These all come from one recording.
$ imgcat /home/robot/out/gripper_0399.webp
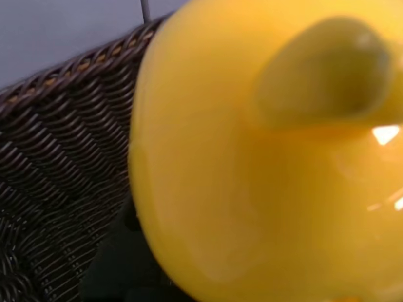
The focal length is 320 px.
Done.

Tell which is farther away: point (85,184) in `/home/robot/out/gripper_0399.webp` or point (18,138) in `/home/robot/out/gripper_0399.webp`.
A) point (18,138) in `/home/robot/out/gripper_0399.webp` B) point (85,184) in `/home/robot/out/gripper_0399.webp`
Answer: B
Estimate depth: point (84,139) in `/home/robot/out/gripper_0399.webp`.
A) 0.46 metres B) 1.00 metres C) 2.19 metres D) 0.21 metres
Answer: D
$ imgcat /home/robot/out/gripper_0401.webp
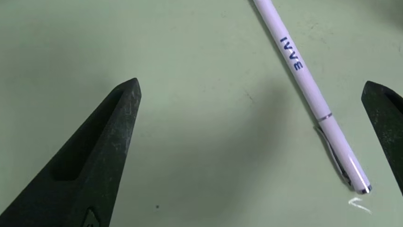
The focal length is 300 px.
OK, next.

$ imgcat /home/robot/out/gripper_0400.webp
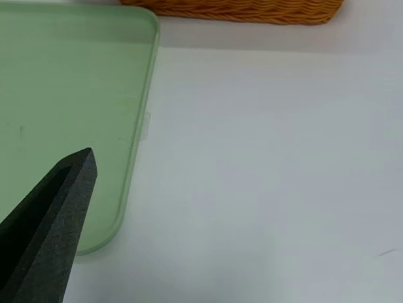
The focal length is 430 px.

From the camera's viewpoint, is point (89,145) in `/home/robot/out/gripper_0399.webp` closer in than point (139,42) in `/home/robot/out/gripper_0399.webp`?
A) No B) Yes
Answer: A
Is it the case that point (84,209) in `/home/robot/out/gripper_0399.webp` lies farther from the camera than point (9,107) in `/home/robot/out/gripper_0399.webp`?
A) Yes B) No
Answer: A
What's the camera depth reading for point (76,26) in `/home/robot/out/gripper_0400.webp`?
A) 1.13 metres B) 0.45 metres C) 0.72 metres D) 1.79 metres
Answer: B
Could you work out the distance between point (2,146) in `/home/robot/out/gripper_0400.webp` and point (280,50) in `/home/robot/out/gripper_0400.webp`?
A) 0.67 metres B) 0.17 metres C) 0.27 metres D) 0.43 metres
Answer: C
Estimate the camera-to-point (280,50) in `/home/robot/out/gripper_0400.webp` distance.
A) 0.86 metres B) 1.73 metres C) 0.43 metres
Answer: C
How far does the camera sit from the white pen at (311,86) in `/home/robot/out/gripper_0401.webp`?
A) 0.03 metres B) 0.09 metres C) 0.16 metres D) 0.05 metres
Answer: C
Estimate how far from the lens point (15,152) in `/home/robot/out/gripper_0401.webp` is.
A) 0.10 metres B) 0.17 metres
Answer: B
